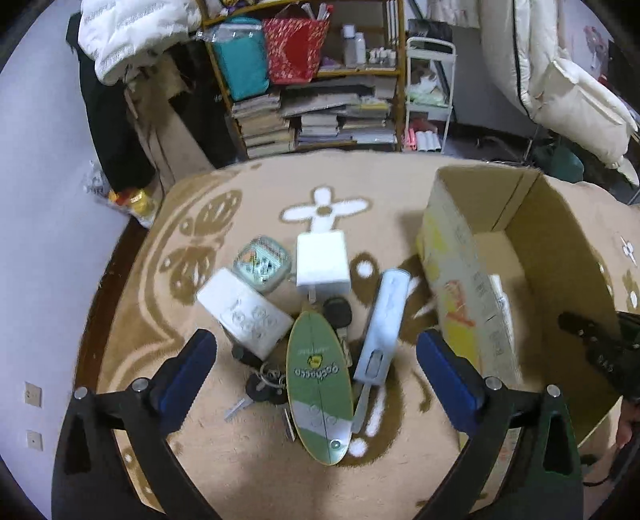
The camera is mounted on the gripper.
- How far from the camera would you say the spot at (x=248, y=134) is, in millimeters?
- 893 millimeters
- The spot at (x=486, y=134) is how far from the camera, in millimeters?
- 1042 millimeters
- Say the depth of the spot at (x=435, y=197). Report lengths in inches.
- 7.4 inches
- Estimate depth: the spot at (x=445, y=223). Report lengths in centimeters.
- 18.2 centimeters
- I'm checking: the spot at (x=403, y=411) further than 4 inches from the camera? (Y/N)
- Y
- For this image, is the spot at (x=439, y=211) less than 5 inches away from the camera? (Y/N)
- N
